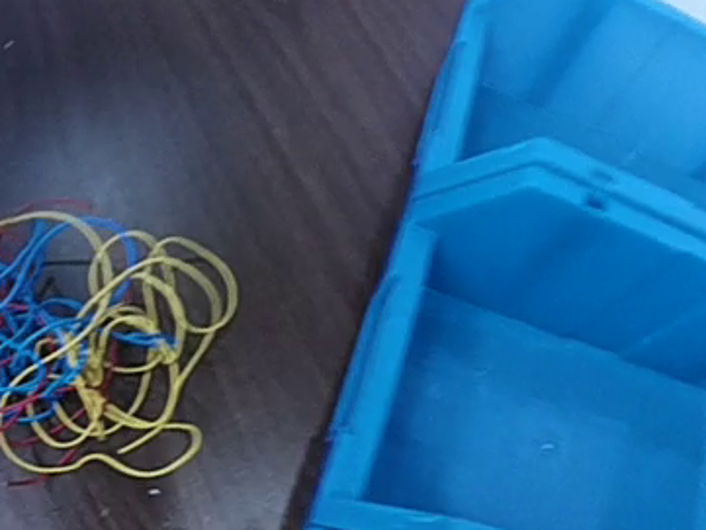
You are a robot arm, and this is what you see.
Pixel column 550, row 175 closer than pixel column 114, row 75? yes
Out of pixel column 697, row 220 and pixel column 476, row 362, which is closer in? pixel column 697, row 220
From the camera's viewpoint, is pixel column 583, row 394 closer in than pixel column 108, row 356? no
Quick check: how far is pixel column 550, row 175 from pixel column 108, row 356? about 21.5 cm
Looking at this photo, what's the depth of pixel column 654, row 296? about 29.7 cm
